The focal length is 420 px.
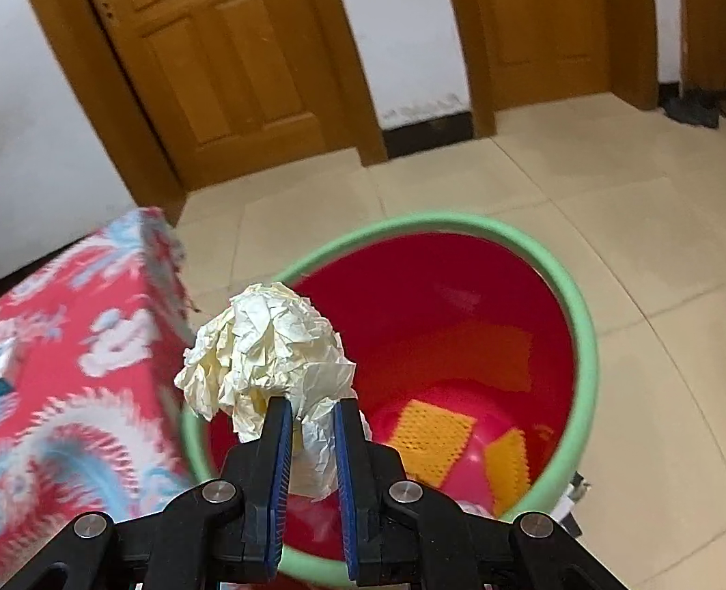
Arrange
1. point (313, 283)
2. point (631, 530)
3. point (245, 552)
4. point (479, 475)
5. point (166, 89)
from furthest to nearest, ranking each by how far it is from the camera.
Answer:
1. point (166, 89)
2. point (631, 530)
3. point (479, 475)
4. point (313, 283)
5. point (245, 552)

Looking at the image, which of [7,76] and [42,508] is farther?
[7,76]

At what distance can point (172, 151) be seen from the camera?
1614mm

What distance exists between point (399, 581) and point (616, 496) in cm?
72.9

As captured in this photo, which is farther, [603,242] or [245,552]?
[603,242]

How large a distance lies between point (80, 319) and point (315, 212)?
44.37 inches

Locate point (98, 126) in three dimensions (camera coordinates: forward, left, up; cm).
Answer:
(123.1, 94.2, 62.5)

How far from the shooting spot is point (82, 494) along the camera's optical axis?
0.575 feet

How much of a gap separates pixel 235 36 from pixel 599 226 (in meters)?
1.394

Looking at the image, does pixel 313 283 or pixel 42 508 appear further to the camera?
pixel 313 283

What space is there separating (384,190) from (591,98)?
1182mm

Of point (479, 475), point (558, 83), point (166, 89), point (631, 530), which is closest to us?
point (479, 475)

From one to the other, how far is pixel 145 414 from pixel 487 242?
0.237 m

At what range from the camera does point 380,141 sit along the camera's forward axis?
1460mm

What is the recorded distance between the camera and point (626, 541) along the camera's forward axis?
509 mm

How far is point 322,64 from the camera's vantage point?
1.430m

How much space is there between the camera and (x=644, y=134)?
1322mm

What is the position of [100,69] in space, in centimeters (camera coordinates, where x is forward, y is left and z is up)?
(118.1, 94.3, 85.3)

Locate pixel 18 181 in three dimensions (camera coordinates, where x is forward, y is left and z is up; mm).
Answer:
(1267, 1396, 484)

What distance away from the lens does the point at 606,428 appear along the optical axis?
0.664 metres

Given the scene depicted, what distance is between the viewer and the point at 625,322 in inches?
31.96

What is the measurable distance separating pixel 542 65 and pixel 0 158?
7.593 feet

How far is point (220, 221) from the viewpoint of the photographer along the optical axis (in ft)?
4.962
